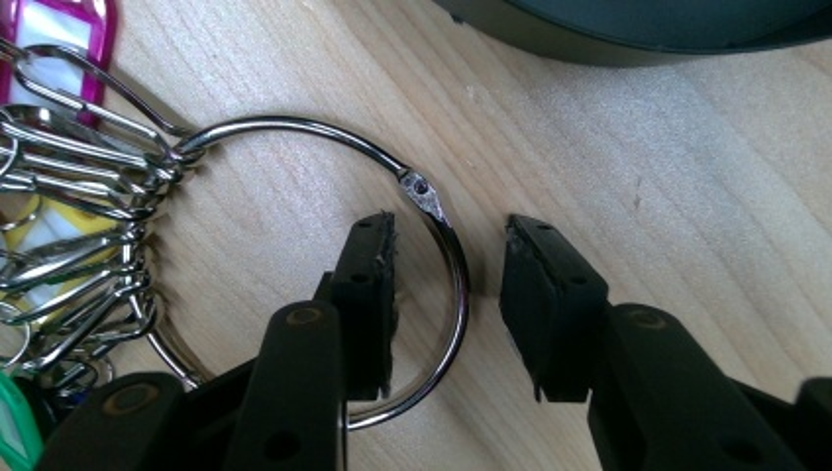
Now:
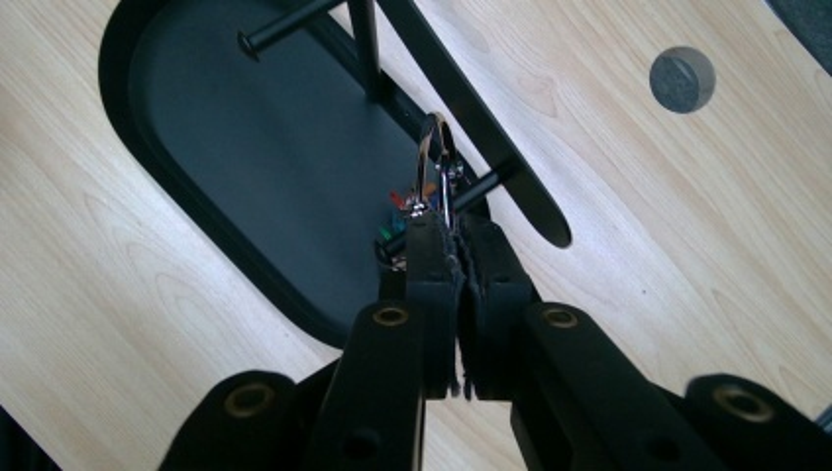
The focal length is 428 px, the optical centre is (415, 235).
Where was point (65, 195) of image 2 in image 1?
out of view
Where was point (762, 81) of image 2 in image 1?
out of view
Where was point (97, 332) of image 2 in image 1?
out of view
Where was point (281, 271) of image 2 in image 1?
out of view
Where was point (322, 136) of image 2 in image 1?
out of view
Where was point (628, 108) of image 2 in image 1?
out of view
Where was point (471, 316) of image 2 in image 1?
on the gripper
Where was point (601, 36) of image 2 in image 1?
out of view
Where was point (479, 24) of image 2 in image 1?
out of view
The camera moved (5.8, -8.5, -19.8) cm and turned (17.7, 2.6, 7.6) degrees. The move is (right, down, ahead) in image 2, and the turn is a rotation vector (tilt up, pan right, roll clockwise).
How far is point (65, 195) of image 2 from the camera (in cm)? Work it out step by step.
Same point in image 1: out of view, so can't triangulate
Depth by eye: about 29.6 cm
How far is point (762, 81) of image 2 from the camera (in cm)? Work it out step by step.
Same point in image 1: out of view, so can't triangulate
Depth by eye: about 31.4 cm
